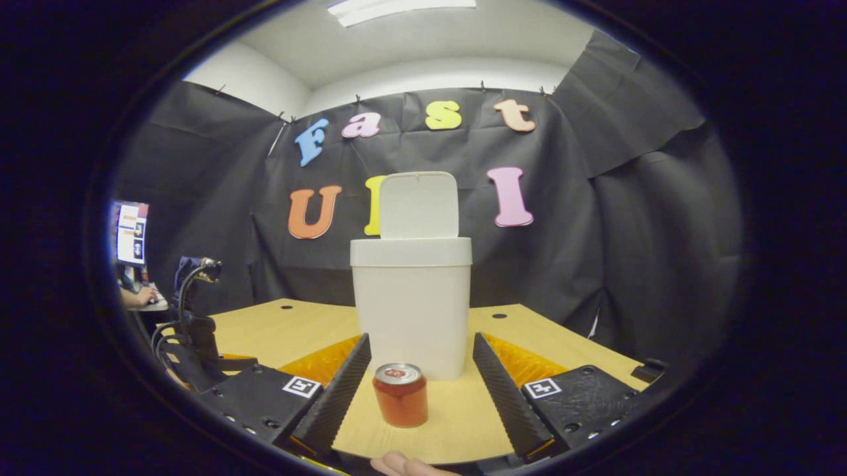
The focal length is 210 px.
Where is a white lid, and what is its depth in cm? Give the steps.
Pixel: (419, 194)
Opposite edges: (380, 206), (457, 204)
Apparent size = √((457 − 380)² + (206 − 204)²) = 77 px
True size ≈ 19.4 cm
Depth = focal length × true size ÷ apparent size = 210 × 19.4 ÷ 77 = 52.9 cm
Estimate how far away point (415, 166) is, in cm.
93.3
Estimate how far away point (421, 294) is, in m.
0.32
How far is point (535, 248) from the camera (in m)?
0.82
